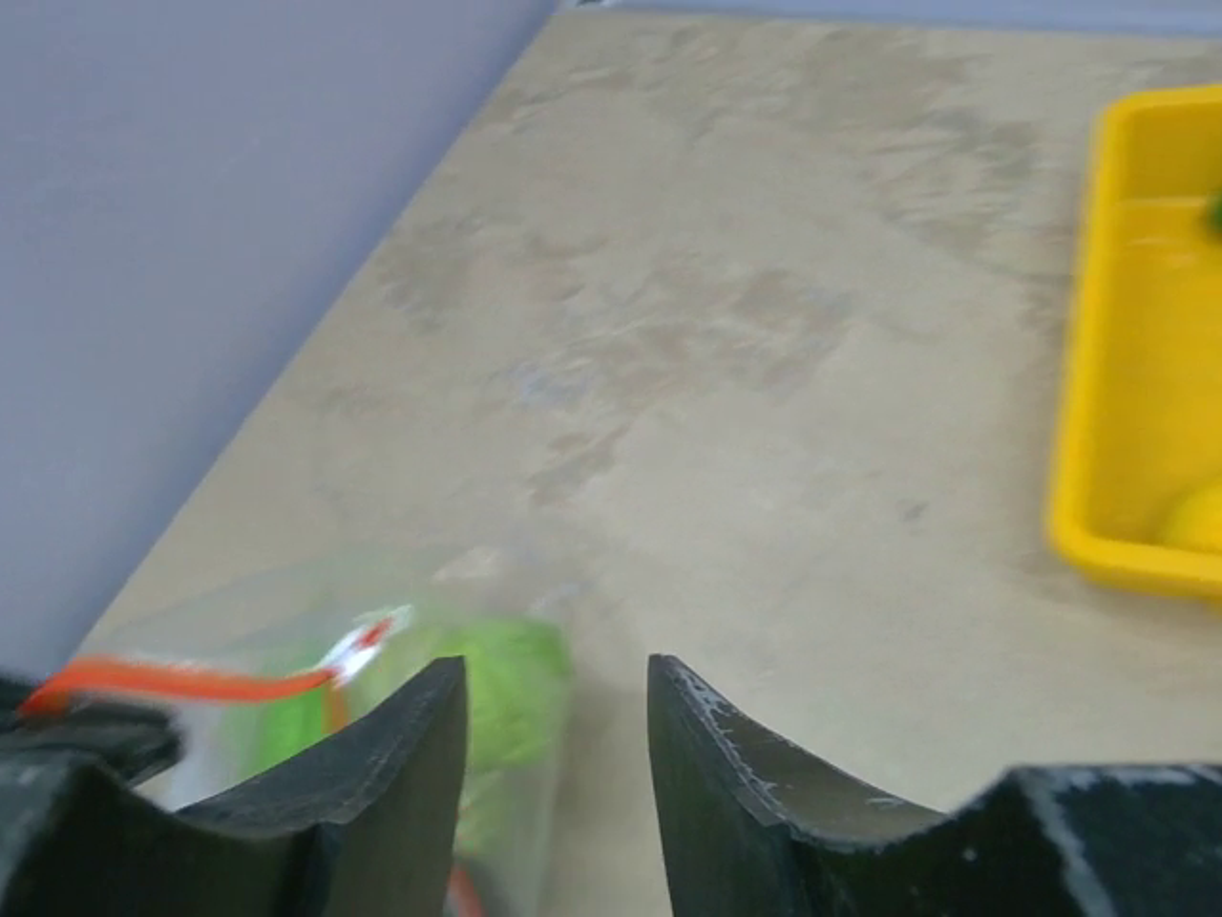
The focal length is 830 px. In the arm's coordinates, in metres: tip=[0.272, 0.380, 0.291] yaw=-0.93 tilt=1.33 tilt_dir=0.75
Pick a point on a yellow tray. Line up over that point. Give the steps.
Yellow tray: pixel (1209, 392)
Going straight down, the gripper lands at: (810, 864)
Gap right in the picture ≈ 0.215 m
Gap up in the picture ≈ 0.181 m
Picture right, in the arm's axes = (cos(yaw), sin(yaw)) = (cos(-0.93), sin(-0.93)) = (0.598, -0.802)
Picture up, in the arm's axes = (-sin(yaw), cos(yaw)) = (0.802, 0.598)
Move = gap right * picture right + gap up * picture up = 0.215 * (0.598, -0.802) + 0.181 * (0.802, 0.598) = (0.274, -0.064) m
Target = tip + move = (0.272, 0.380) + (0.274, -0.064) = (0.546, 0.316) m
Distance to move = sqrt(0.274^2 + (-0.064)^2) = 0.281 m
Lined up already (within 0.02 m)? 0.281 >= 0.02, so no
